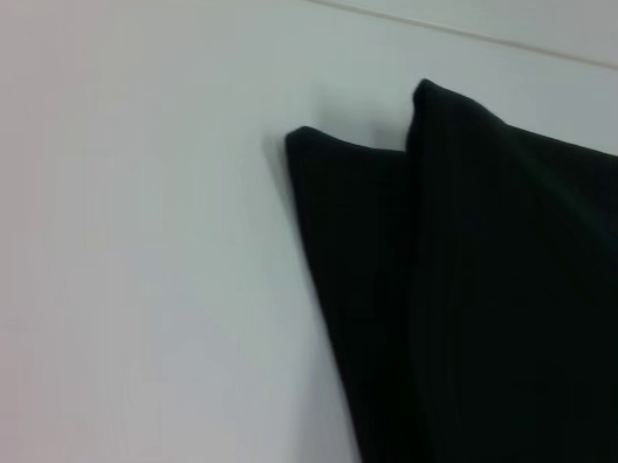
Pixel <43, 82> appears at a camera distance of 25.7 cm.
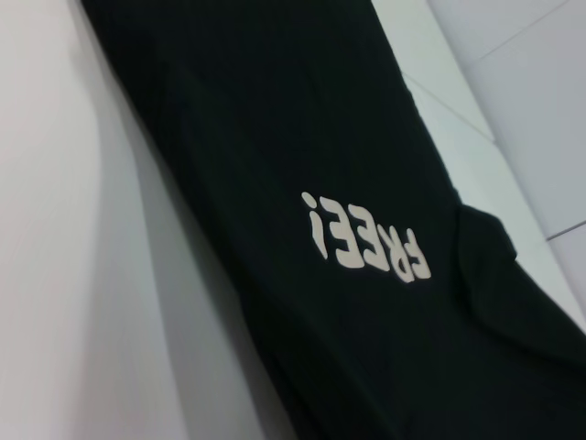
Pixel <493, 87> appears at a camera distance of 105.8 cm.
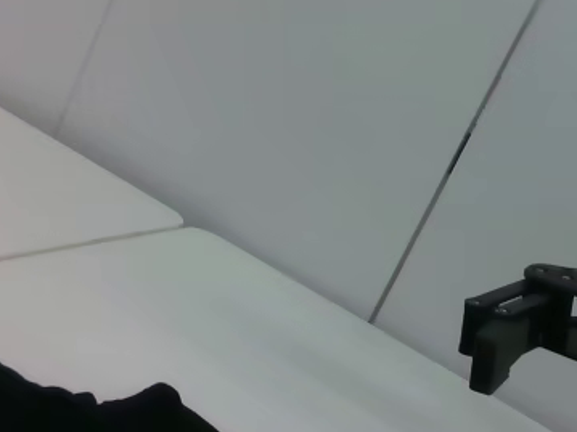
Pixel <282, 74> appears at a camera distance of 90.1 cm.
